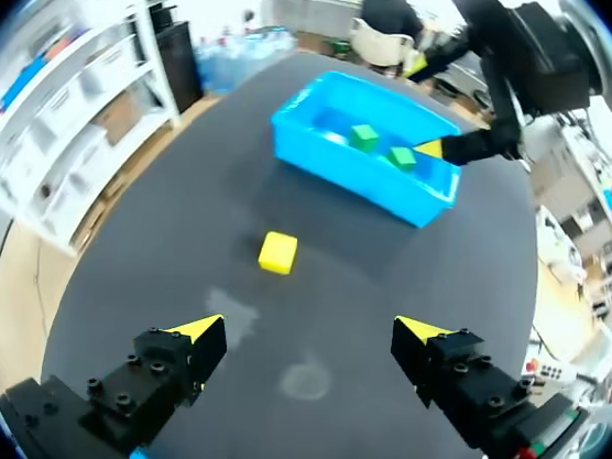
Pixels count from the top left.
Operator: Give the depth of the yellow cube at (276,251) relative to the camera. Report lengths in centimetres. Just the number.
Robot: 22
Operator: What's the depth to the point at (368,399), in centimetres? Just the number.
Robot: 19
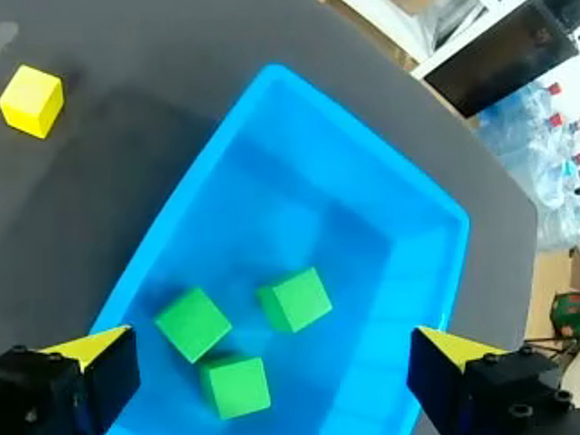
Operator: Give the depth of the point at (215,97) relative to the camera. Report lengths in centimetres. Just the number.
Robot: 26
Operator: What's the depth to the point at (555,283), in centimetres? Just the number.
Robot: 155
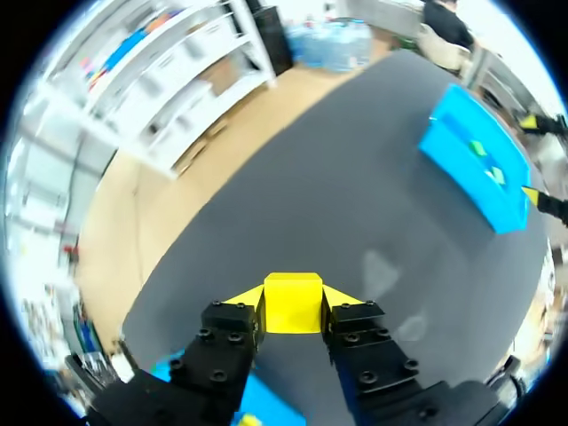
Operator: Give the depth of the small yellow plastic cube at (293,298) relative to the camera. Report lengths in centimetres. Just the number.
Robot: 10
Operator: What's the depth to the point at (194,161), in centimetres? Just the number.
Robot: 124
